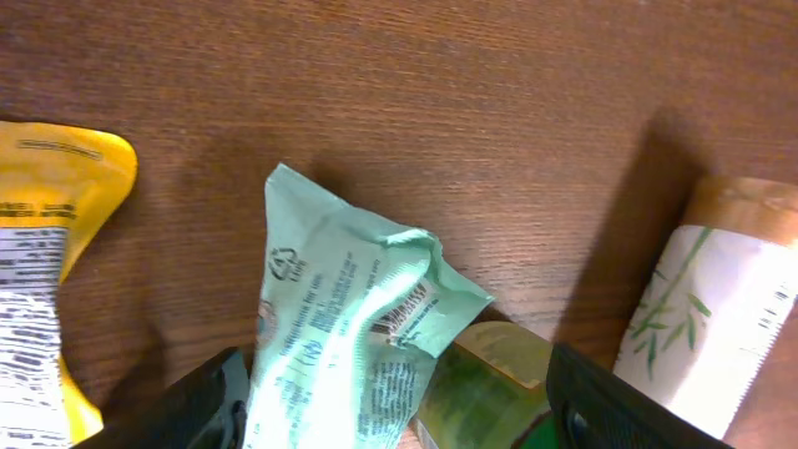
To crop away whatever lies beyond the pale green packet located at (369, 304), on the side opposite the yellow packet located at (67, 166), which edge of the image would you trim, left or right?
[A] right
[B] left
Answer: A
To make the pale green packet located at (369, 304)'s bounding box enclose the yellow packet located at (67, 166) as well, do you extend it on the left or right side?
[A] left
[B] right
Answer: A
